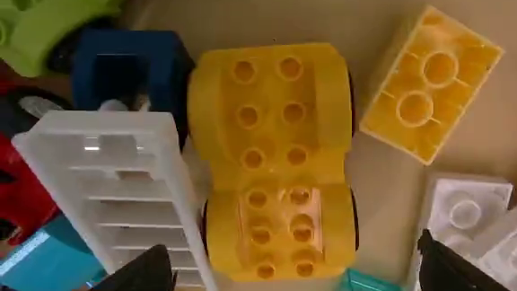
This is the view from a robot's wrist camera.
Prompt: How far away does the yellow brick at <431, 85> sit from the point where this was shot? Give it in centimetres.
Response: 12.5 cm.

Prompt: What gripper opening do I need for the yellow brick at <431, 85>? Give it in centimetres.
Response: 3.2 cm.

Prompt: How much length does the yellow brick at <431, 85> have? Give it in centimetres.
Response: 4.7 cm.

